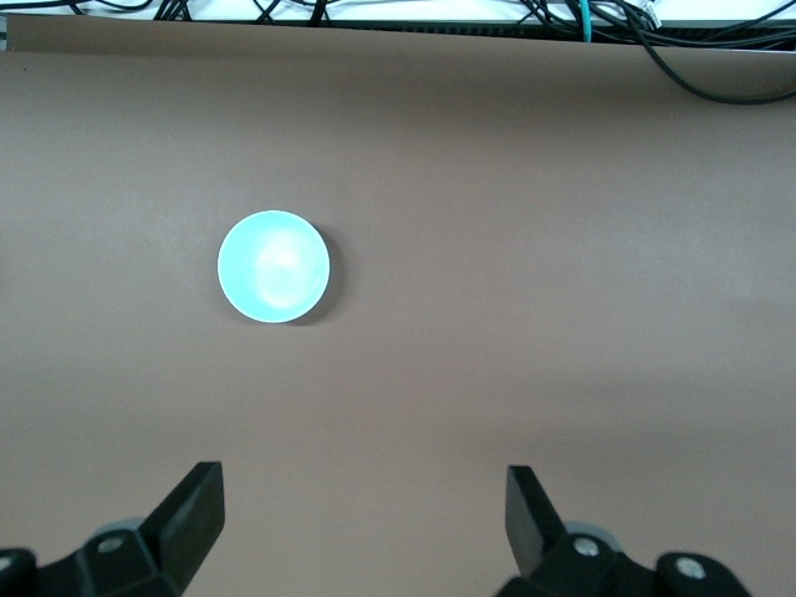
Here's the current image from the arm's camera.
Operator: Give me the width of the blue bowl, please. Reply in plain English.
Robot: The breadth of the blue bowl is about 4.7 inches.
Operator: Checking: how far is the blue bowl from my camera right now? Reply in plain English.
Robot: From the look of it, the blue bowl is 21.7 inches from the camera.
